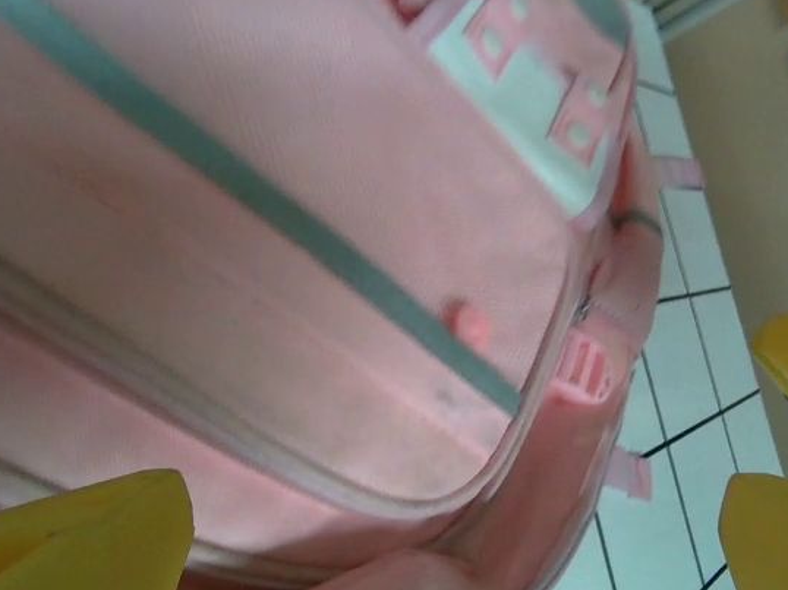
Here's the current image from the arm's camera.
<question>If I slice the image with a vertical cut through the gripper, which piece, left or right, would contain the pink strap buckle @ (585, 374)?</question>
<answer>right</answer>
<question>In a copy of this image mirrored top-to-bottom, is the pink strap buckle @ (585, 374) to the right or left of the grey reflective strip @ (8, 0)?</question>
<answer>right</answer>
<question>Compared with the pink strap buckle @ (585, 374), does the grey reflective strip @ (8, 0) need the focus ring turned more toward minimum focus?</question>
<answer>yes</answer>
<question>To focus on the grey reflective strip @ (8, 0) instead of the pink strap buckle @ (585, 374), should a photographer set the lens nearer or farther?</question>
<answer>nearer</answer>
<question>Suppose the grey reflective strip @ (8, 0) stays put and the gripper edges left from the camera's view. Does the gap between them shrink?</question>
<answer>yes</answer>
